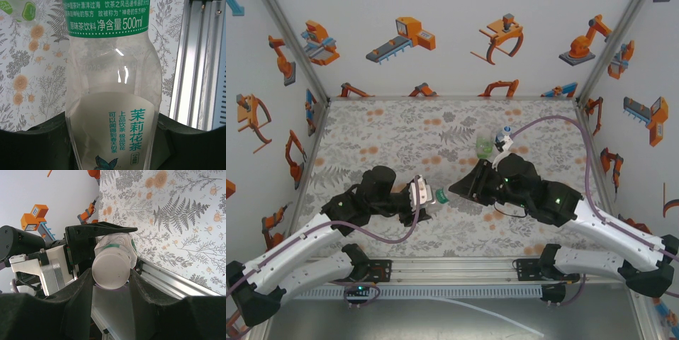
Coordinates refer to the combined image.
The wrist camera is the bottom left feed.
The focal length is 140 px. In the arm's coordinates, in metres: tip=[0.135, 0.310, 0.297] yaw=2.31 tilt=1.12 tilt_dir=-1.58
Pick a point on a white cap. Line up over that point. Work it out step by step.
White cap: at (110, 271)
Where the gripper would land: (221, 249)
Gap right in the image ~ 0.011 m (as if seen from straight overhead; perspective puts the point's pixel left of the landing spot)
Gap up in the image ~ 0.006 m (as if seen from straight overhead; perspective puts the point's pixel below the landing spot)
Image right, in the arm's axes = (cos(yaw), sin(yaw)) = (cos(2.31), sin(2.31)) = (-0.674, 0.739)
Image up, in the arm's axes = (-sin(yaw), cos(yaw)) = (-0.739, -0.674)
Move = gap right * image right + gap up * image up = 0.011 * (-0.674, 0.739) + 0.006 * (-0.739, -0.674) = (-0.012, 0.004) m
New position = tip + move = (0.135, 0.310) + (-0.012, 0.004) = (0.123, 0.314) m
Distance to move = sqrt((-0.012)**2 + 0.004**2) = 0.013 m
Lined up before the move (within 0.02 m)? 0.013 < 0.02, so yes
